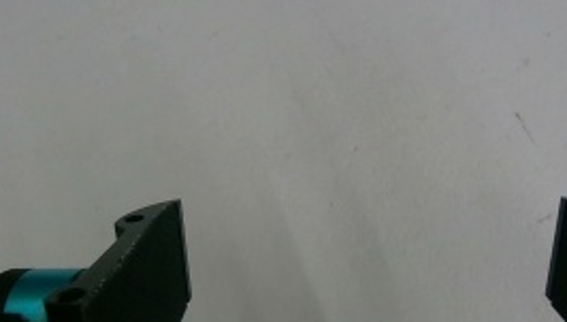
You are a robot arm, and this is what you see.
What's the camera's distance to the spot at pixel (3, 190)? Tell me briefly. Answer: Maybe 187 mm.
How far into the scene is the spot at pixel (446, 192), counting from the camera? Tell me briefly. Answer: 179 mm or so.
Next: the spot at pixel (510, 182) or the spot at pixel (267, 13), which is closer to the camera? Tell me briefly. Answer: The spot at pixel (510, 182) is closer to the camera.
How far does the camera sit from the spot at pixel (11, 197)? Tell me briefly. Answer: 186 mm or so.
